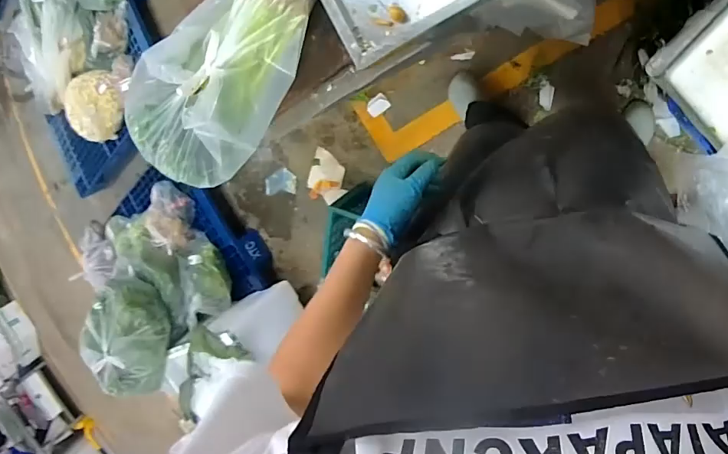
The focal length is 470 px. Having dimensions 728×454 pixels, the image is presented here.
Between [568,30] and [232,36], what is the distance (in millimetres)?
718

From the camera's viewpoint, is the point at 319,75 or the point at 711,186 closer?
the point at 711,186

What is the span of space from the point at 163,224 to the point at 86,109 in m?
0.623

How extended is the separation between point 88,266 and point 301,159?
4.090 ft

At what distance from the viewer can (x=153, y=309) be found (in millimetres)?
1646

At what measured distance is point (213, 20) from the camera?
0.796 metres

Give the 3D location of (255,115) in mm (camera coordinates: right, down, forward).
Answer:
(-215, -209, 882)

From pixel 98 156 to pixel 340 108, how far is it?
136.2cm

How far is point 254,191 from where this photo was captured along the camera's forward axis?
73.43 inches

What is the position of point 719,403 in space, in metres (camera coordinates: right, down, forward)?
(0.171, 0.097, 0.175)

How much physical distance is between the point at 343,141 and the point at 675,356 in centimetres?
143.4

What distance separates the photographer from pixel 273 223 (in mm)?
1830

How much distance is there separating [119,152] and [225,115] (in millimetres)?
1519

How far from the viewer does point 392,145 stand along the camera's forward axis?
1547 mm

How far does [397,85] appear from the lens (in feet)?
4.691

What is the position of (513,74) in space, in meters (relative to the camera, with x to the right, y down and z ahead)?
(0.429, -0.445, 1.279)

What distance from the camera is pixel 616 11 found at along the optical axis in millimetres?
1141

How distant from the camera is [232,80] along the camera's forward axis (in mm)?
804

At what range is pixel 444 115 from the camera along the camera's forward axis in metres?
1.450
